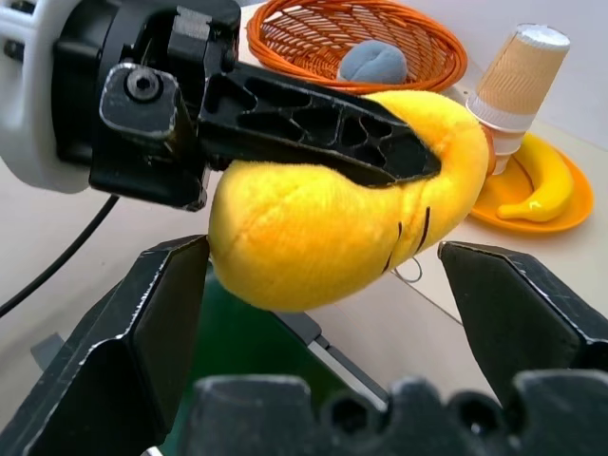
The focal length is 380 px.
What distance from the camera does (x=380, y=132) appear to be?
10.6 cm

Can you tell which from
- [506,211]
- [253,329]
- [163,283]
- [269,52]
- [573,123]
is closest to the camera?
[163,283]

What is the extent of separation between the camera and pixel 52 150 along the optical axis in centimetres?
9.9

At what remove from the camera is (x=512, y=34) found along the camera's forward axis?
34.9 centimetres

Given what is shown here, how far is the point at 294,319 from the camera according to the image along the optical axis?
0.673 ft

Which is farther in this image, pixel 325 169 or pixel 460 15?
pixel 460 15

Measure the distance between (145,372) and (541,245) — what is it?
0.402m

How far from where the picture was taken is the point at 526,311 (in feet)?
0.231

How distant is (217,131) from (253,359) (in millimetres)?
131

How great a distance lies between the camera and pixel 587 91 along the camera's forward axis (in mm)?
478

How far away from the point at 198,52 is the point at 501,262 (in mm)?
90

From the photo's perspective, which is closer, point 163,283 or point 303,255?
point 163,283

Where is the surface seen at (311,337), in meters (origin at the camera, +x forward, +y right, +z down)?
(0.200, 0.006, 0.059)

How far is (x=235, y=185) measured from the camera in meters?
0.097

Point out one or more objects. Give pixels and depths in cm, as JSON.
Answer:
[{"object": "toy", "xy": [332, 220], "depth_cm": 9.1}]

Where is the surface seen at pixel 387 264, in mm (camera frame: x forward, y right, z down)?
(105, 24, 11)

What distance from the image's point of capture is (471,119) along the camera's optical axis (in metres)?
0.116

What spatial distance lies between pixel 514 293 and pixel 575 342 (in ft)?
0.049
